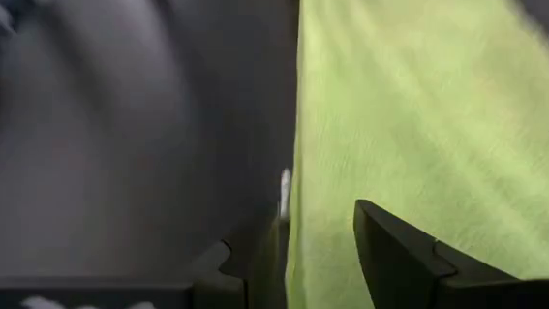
camera depth of pixel column 91, row 64 - 262 millimetres
additional distance pixel column 281, row 98 beyond pixel column 515, row 293 - 149 millimetres
how much farther pixel column 29, row 227 is than pixel column 535, row 129 - 34 millimetres
depth of pixel column 33, row 266 - 159 millimetres
pixel column 381, row 1 to pixel column 281, row 98 dist - 109 millimetres
lens-to-pixel column 381, row 1 distance - 220 millimetres
